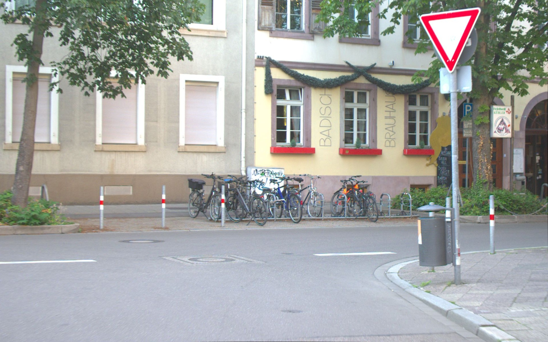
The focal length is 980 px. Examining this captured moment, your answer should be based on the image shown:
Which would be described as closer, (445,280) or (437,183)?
(445,280)

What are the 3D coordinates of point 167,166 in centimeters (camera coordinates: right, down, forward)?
(-306, -2, 2858)

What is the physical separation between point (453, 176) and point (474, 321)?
24.0 m

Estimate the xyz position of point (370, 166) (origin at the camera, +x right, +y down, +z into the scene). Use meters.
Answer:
(3.18, -0.04, 31.63)

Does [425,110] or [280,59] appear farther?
[425,110]

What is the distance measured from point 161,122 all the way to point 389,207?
23.2 feet

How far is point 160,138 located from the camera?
93.4 ft

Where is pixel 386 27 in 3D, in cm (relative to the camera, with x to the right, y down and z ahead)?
(375, -453, 3190)

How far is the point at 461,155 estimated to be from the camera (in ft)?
123

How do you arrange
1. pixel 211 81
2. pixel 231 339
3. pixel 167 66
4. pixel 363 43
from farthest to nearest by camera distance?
pixel 363 43 → pixel 211 81 → pixel 167 66 → pixel 231 339

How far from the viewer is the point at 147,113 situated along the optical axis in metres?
28.3

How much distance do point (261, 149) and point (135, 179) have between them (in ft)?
13.6

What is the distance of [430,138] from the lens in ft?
110

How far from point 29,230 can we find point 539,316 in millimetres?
13099

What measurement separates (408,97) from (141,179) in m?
9.58

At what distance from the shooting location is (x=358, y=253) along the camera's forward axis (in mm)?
16431

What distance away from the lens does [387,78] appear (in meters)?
31.9

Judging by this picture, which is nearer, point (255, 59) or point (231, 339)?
point (231, 339)

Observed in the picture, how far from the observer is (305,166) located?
30.6 metres

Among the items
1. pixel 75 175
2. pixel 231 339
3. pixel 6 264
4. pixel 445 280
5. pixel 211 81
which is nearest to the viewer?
pixel 231 339

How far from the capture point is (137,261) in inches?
577

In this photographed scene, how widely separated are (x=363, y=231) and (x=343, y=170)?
912cm

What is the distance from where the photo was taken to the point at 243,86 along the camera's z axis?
29.6 meters
